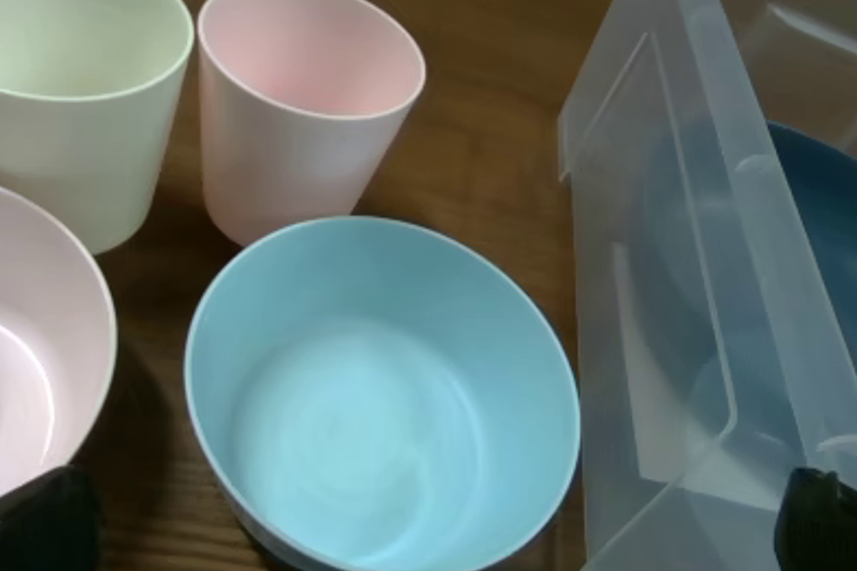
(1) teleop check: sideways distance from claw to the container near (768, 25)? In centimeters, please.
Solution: right: 17 centimeters
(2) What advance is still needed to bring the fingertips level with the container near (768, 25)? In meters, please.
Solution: 0.31 meters
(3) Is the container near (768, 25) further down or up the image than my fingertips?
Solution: up
